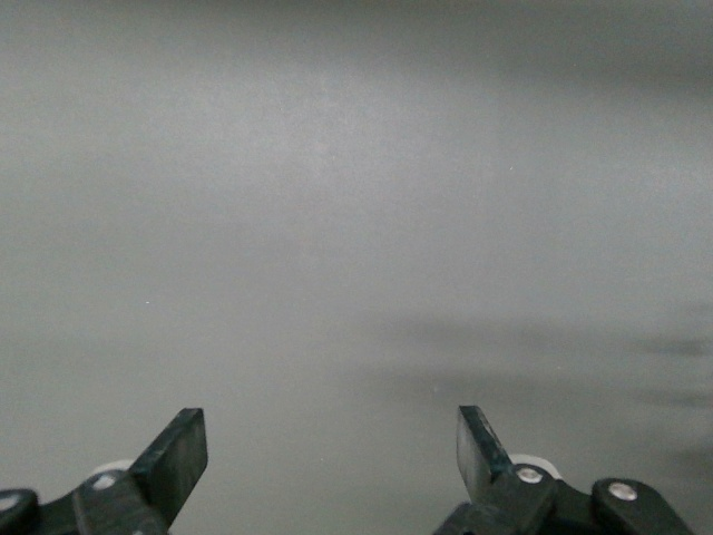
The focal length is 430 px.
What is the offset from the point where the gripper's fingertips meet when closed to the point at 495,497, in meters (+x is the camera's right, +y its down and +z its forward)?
(0.041, -0.011, -0.067)

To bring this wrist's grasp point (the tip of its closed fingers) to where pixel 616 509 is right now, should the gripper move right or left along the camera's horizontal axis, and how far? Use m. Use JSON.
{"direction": "right", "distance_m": 0.064}

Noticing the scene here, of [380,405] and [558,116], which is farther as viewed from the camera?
[380,405]

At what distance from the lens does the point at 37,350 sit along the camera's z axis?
601 mm

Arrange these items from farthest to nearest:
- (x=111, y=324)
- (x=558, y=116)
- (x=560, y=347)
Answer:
1. (x=111, y=324)
2. (x=560, y=347)
3. (x=558, y=116)

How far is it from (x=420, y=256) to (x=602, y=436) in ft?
1.090

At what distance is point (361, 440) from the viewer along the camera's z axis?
581mm

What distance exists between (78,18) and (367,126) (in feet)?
1.257

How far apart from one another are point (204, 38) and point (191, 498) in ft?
2.034

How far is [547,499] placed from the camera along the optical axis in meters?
0.096

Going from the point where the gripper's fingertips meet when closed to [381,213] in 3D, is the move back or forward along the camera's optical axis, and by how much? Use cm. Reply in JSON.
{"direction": "forward", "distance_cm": 37.2}

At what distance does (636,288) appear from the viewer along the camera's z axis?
524 millimetres

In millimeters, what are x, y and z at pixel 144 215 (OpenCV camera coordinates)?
(-282, -74, 561)

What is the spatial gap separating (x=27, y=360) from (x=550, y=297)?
0.717m

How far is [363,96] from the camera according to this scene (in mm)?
518

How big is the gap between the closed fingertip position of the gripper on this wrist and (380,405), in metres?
0.425

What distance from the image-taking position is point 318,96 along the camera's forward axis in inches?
20.54

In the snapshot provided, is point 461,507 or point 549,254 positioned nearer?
point 461,507

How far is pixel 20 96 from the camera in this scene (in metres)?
0.551

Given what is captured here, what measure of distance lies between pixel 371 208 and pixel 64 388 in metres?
0.502

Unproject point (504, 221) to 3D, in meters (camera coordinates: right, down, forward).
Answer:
(0.176, -0.062, 0.525)

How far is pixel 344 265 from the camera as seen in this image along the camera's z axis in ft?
1.801

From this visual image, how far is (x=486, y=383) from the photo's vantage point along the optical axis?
0.556 metres

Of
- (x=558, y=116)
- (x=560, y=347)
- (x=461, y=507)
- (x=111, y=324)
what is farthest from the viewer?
(x=111, y=324)

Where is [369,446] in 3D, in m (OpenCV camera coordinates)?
(0.013, 0.235, 0.581)

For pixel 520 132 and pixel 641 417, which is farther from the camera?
pixel 641 417

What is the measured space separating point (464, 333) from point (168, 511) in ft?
1.536
